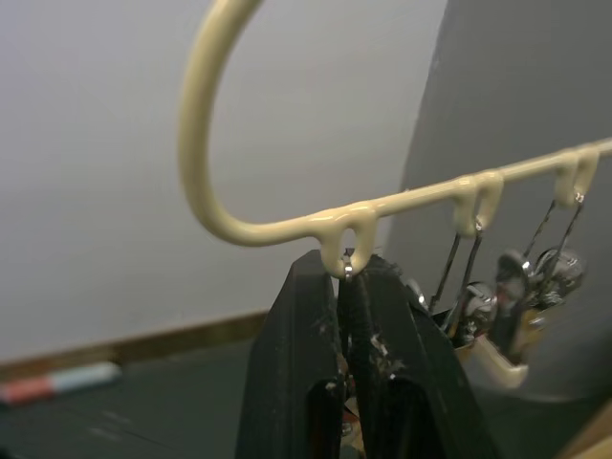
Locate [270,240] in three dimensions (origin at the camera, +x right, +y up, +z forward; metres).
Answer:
(-0.006, -0.004, 0.079)

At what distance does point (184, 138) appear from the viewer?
0.065 meters

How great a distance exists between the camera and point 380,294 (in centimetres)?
7.4

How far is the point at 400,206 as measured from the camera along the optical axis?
3.52 inches

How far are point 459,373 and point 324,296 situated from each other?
0.089ft

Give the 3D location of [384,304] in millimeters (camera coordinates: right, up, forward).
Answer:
(16, -16, 72)

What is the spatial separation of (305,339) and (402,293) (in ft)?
0.075

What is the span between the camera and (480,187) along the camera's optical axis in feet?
0.316

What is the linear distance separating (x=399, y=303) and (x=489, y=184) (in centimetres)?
4.6

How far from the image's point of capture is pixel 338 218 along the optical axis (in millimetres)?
79

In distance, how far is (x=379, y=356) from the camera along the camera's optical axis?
0.062 meters

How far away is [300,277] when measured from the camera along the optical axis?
7.9cm

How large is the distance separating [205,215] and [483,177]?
0.231 feet

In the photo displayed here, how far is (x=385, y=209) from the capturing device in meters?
0.087

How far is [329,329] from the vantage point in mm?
67

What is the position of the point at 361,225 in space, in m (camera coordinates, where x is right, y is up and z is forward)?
(0.014, 0.000, 0.081)
